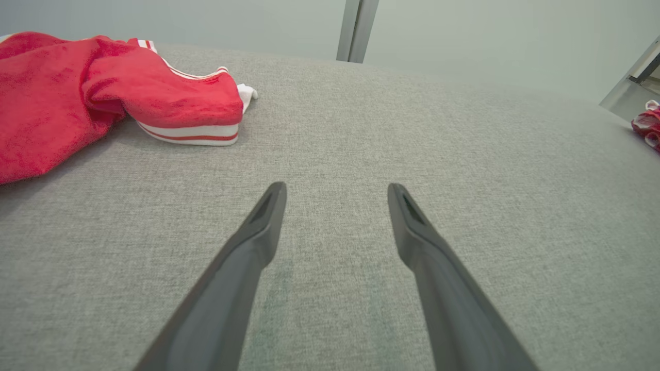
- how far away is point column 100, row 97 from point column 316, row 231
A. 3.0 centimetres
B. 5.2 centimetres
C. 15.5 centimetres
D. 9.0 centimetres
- C
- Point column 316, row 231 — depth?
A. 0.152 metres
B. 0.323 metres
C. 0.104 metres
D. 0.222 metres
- A
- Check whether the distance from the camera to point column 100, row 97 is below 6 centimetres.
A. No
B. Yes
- A
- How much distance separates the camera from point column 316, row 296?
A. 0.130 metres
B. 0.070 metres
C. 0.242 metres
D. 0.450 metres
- A
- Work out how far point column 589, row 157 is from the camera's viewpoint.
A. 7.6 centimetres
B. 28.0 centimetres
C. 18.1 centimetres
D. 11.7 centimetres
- B
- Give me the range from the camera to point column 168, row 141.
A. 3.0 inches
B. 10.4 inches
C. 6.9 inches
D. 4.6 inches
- C
